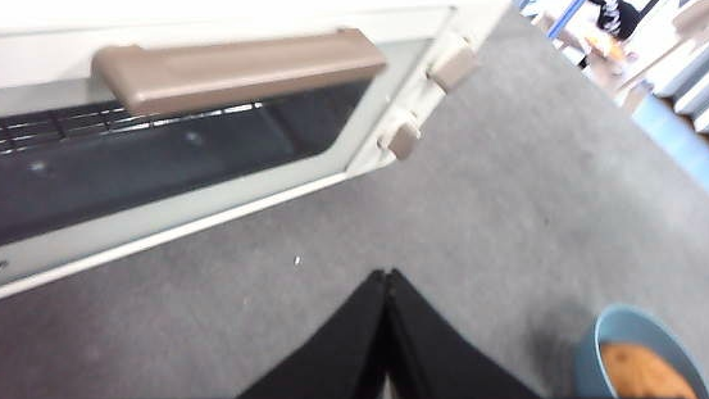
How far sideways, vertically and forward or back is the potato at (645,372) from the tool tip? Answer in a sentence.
Travel 19.3 cm to the right, 22.3 cm down and 25.2 cm forward.

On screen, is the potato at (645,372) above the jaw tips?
No.

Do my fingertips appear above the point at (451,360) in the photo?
Yes.

